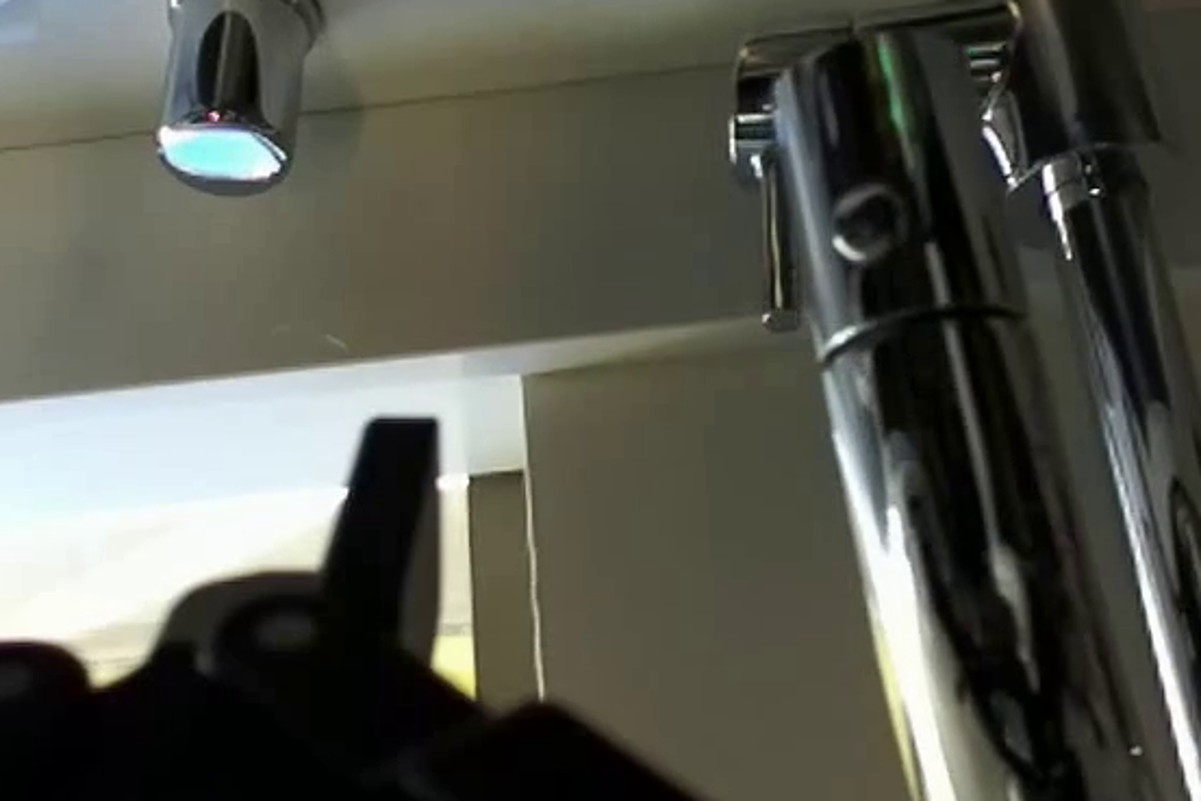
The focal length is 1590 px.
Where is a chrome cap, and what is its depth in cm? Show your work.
Location: (237, 68)
Opposite edges: (165, 72), (302, 81)
Size in the image = √((302 - 165)² + (81 - 72)²) = 137 px
Real size ≈ 4.0 cm
Distance = focal length · real size / size in the image = 1590 · 4.0 / 137 = 46.4 cm
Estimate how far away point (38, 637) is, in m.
0.726
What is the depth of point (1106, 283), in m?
0.421
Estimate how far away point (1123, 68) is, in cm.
43.6
